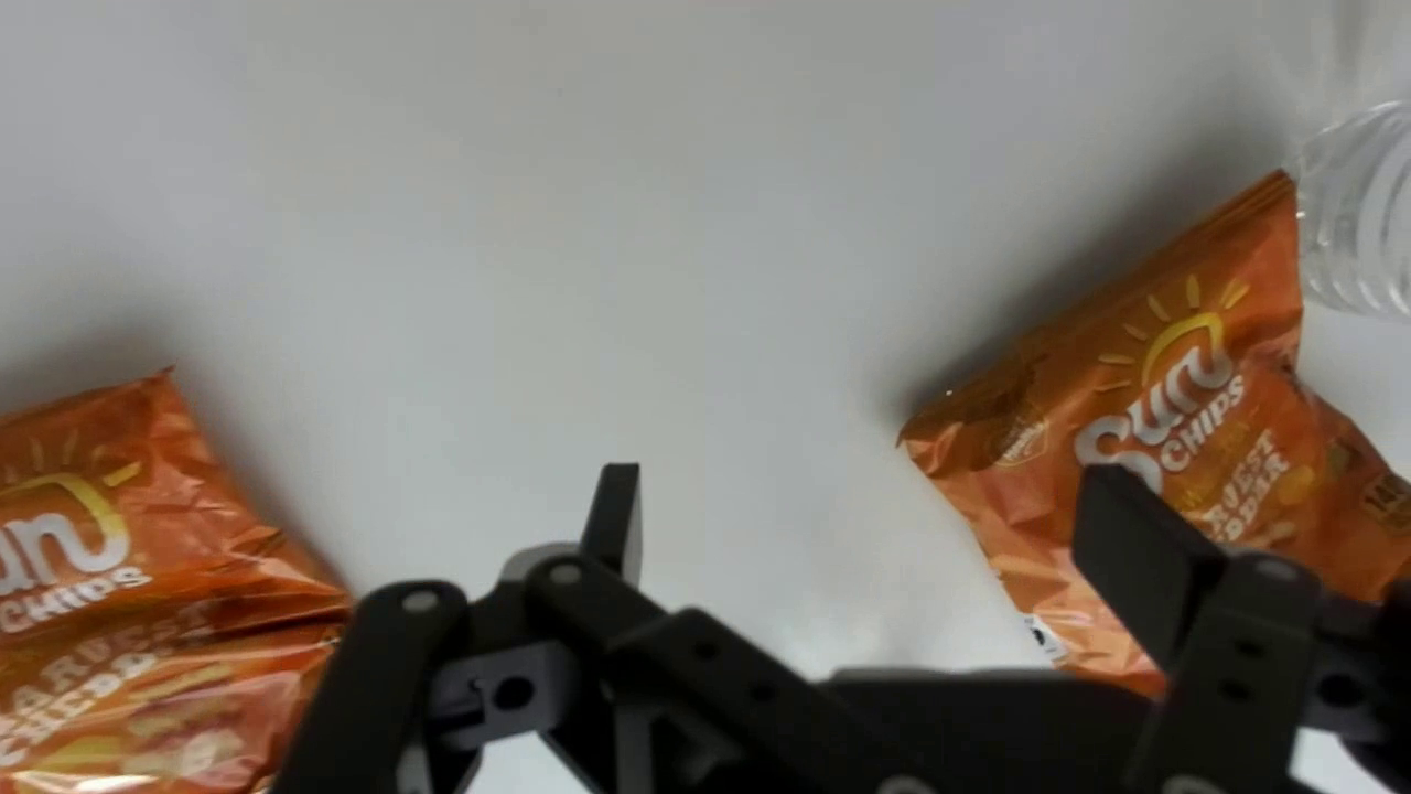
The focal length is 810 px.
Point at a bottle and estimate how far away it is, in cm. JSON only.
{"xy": [1349, 169], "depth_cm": 23.1}
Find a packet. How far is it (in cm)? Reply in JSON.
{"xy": [1149, 384], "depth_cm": 24.2}
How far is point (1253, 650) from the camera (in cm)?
9.1
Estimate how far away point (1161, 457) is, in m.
0.245
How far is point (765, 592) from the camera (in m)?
0.286
